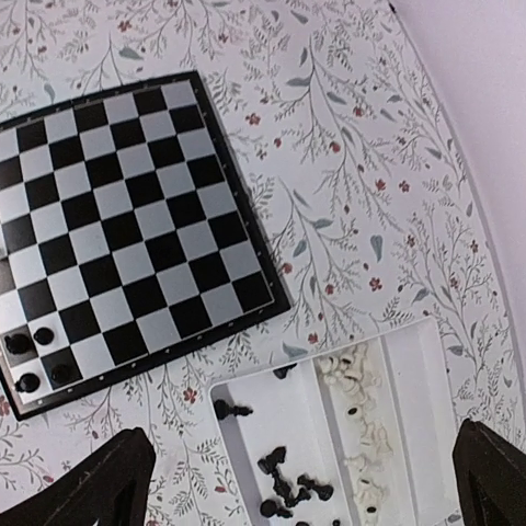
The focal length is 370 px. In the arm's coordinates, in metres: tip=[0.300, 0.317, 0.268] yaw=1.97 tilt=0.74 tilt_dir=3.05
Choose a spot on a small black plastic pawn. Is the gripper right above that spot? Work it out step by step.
Small black plastic pawn: at (324, 490)
Spot straight below the gripper: (190, 371)
Offset right in the picture ~ 0.130 m
Offset up in the picture ~ -0.134 m
Picture right, in the arm's axes = (cos(yaw), sin(yaw)) = (cos(1.97), sin(1.97)) = (-0.389, 0.921)
Picture up, in the arm's axes = (-sin(yaw), cos(yaw)) = (-0.921, -0.389)
Move = offset right * picture right + offset up * picture up = 0.130 * (-0.389, 0.921) + (-0.134) * (-0.921, -0.389) = (0.073, 0.172) m
Goal = tip + move = (0.300, 0.317) + (0.073, 0.172) = (0.373, 0.489) m
Length of the move = sqrt(0.073**2 + 0.172**2) = 0.187 m
Lined up (within 0.02 m)? 0.187 >= 0.02, so no
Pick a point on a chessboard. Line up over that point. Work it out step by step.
Chessboard: at (117, 256)
Spot straight below the gripper: (190, 371)
Offset right in the picture ~ -0.070 m
Offset up in the picture ~ 0.101 m
Picture right, in the arm's axes = (cos(yaw), sin(yaw)) = (cos(1.97), sin(1.97)) = (-0.389, 0.921)
Picture up, in the arm's axes = (-sin(yaw), cos(yaw)) = (-0.921, -0.389)
Move = offset right * picture right + offset up * picture up = -0.070 * (-0.389, 0.921) + 0.101 * (-0.921, -0.389) = (-0.066, -0.104) m
Goal = tip + move = (0.300, 0.317) + (-0.066, -0.104) = (0.234, 0.213) m
Length of the move = sqrt((-0.066)**2 + (-0.104)**2) = 0.123 m
Lined up before moving (within 0.02 m)? 0.123 >= 0.02, so no
